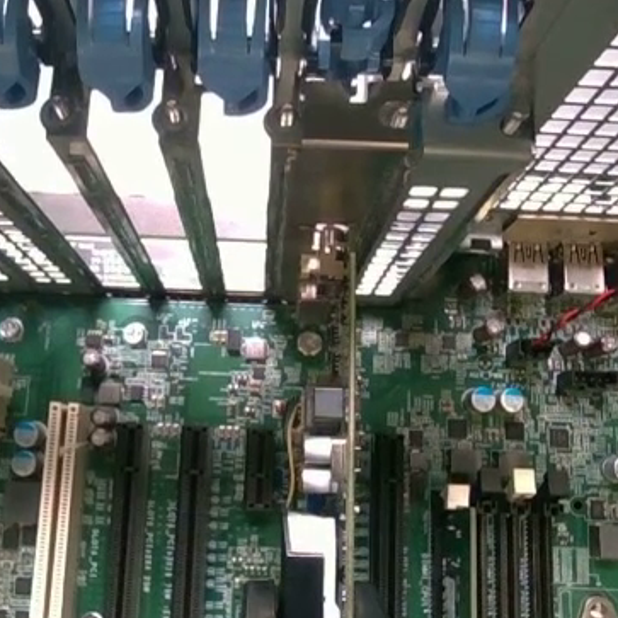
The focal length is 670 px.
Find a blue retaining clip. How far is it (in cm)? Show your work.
Position in the image: (227, 29)
Edges: (197, 44), (267, 45)
Apparent span = √((267 − 197)² + (45 − 44)²) = 70 px
Physical span ≈ 1.1 cm
Distance from the camera = focal length × physical span / apparent span = 670 × 1.1 / 70 = 10.5 cm
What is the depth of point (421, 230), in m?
0.157
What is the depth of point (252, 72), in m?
0.108
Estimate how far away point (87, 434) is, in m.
0.212
